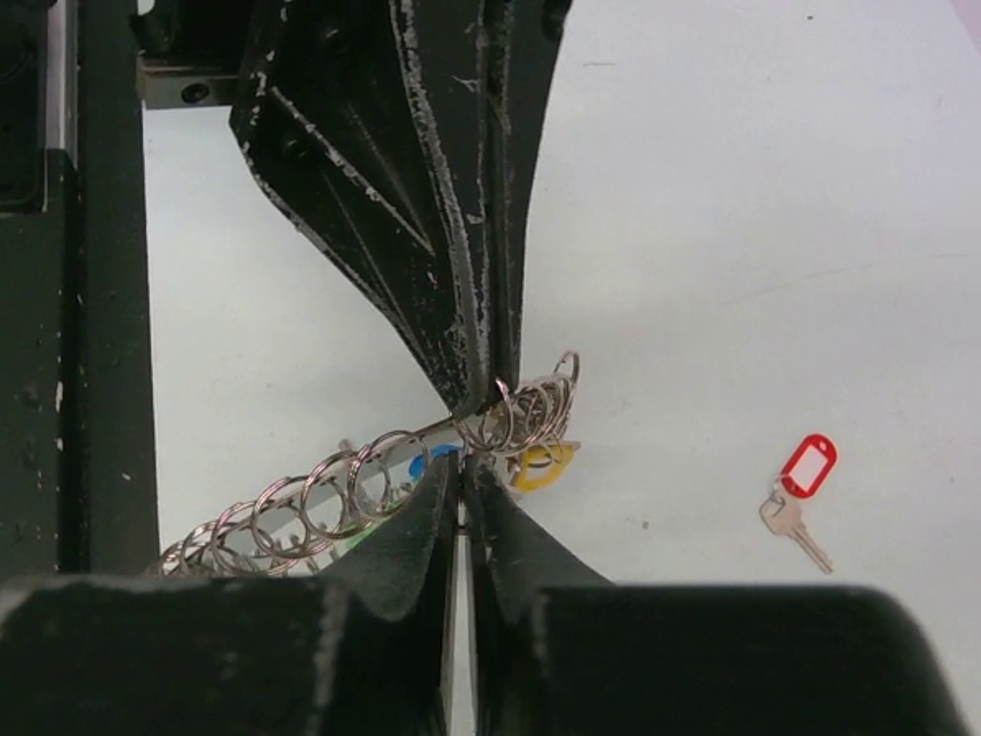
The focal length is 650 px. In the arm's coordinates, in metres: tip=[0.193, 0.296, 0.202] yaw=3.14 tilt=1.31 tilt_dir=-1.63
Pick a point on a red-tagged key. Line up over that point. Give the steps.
Red-tagged key: pixel (799, 478)
Where the gripper would land: (387, 580)
Offset right in the picture ≈ 0.241 m
Offset up in the picture ≈ 0.062 m
Picture right, in the arm's axes = (cos(yaw), sin(yaw)) = (cos(3.14), sin(3.14)) = (-1.000, 0.002)
Picture up, in the arm's axes = (-sin(yaw), cos(yaw)) = (-0.002, -1.000)
Move = offset right * picture right + offset up * picture up = 0.241 * (-1.000, 0.002) + 0.062 * (-0.002, -1.000) = (-0.241, -0.062) m
New position = tip + move = (0.193, 0.296) + (-0.241, -0.062) = (-0.048, 0.234) m
Length of the move = sqrt((-0.241)^2 + (-0.062)^2) = 0.249 m
Already lined up (within 0.02 m)? 0.249 >= 0.02, so no
